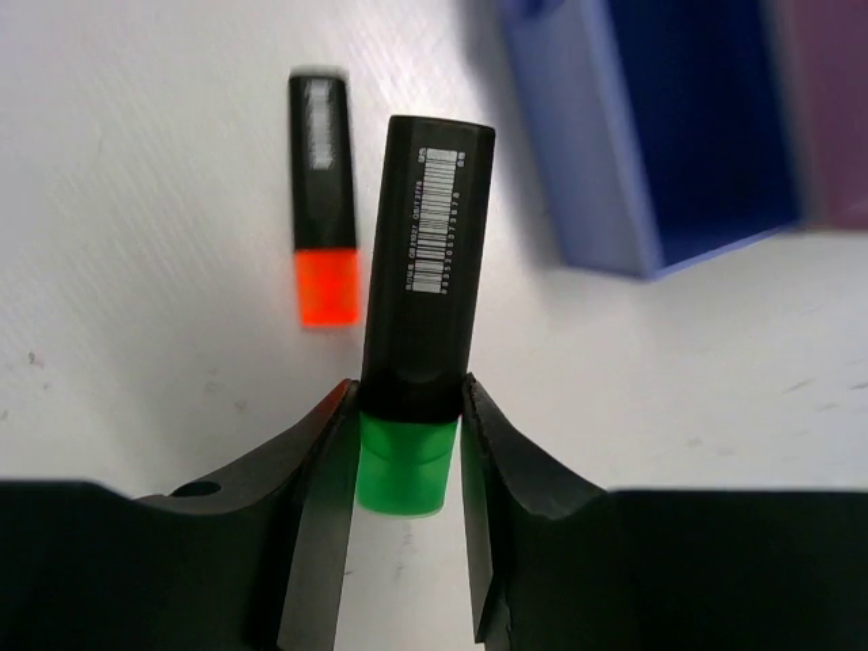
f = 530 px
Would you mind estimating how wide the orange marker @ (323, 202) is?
25mm

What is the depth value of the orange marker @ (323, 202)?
219mm

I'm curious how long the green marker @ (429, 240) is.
99mm

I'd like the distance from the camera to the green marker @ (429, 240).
125mm

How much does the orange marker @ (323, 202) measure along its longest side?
103mm

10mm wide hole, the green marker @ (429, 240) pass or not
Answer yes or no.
no

